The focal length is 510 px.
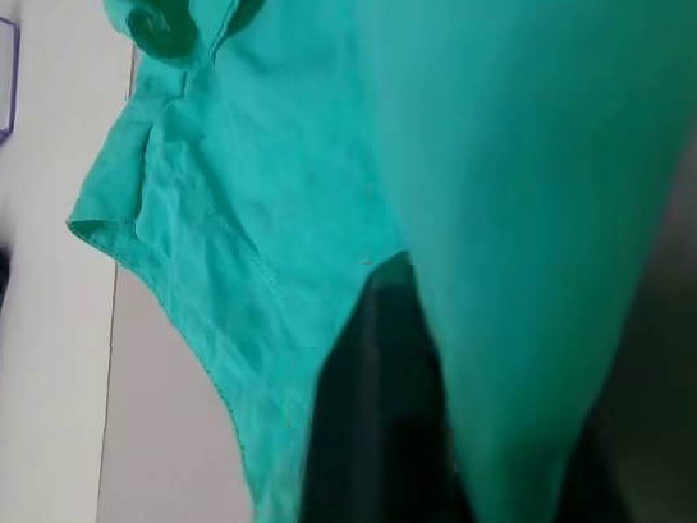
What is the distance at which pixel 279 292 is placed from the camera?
128 mm

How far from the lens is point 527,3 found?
0.275 feet

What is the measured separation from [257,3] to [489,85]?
0.074m

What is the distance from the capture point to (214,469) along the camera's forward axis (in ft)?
0.490

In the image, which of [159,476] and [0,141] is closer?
[159,476]

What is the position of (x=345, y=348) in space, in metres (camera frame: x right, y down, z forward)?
(0.000, 0.012, 0.070)

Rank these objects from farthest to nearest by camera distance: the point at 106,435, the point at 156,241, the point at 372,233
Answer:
the point at 106,435 → the point at 156,241 → the point at 372,233

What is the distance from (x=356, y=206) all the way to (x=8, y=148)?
0.371 m

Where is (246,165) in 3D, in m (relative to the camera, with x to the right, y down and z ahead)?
(-0.028, -0.026, 0.138)

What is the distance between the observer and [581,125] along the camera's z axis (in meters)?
0.082

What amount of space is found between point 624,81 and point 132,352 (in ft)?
0.611

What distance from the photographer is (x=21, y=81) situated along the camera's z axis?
0.363m

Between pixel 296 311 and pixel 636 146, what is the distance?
81 mm

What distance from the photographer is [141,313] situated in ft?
0.641

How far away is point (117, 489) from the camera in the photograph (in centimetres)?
19.9

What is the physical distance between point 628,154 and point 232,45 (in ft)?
0.349

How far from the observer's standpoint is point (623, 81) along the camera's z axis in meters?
0.079

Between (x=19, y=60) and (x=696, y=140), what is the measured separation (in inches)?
17.25

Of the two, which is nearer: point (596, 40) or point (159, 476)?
point (596, 40)

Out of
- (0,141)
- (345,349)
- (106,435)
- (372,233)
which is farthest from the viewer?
(0,141)

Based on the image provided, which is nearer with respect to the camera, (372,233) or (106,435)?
(372,233)

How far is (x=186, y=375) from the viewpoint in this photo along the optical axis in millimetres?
170

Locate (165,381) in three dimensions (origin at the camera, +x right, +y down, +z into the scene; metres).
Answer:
(-0.063, 0.042, 0.178)
